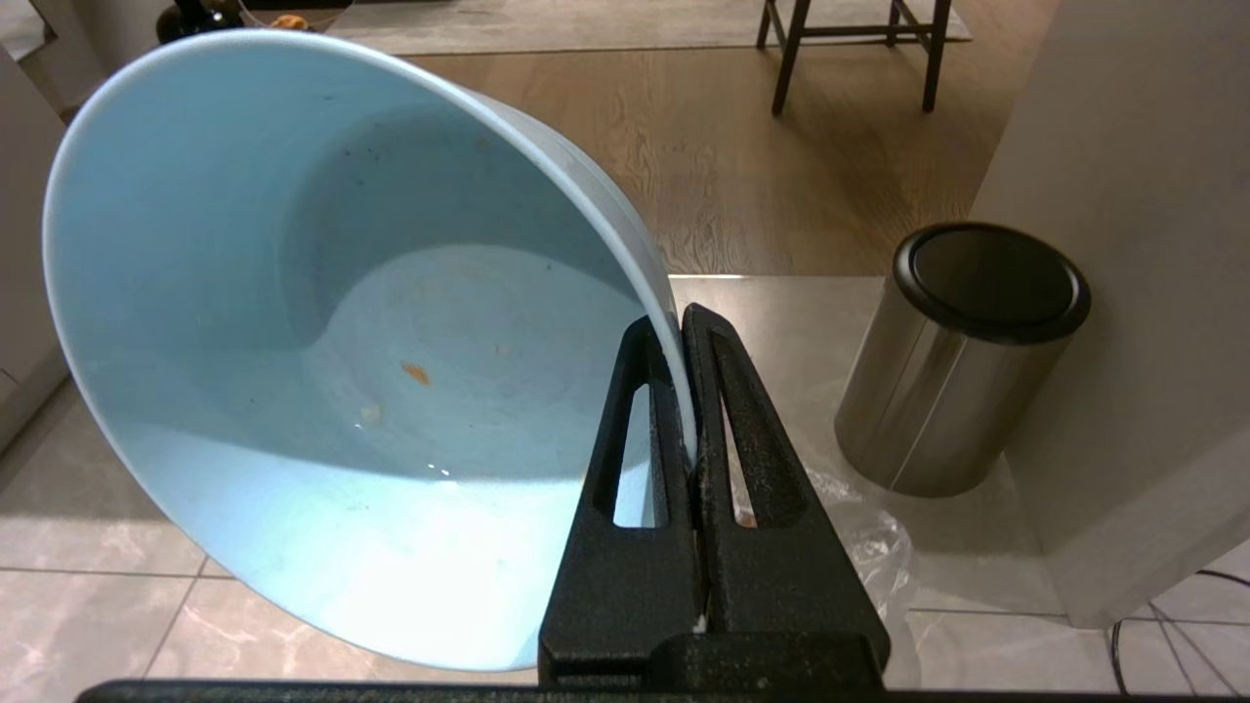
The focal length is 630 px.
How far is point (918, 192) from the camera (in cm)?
137.8
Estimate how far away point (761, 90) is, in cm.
173.4
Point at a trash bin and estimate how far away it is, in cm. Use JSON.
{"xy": [982, 309], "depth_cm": 67.4}
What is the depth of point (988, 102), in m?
1.619
